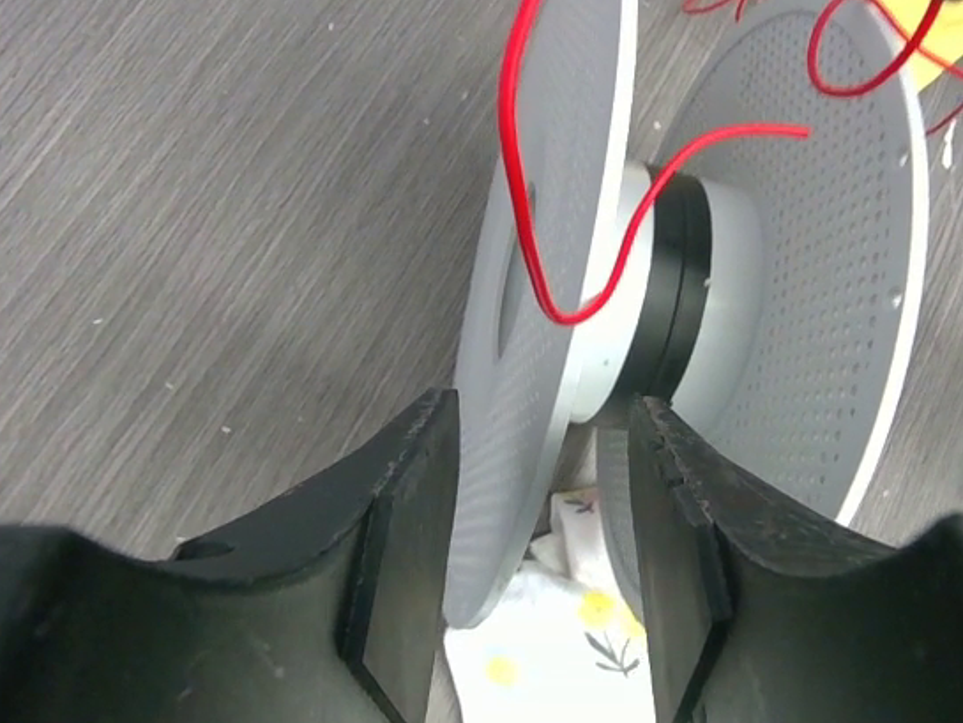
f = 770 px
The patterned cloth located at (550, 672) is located 18.0 centimeters from the end effector's fingertips.
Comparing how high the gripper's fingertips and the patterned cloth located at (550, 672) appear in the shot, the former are higher.
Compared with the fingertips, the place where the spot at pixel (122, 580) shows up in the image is lower.
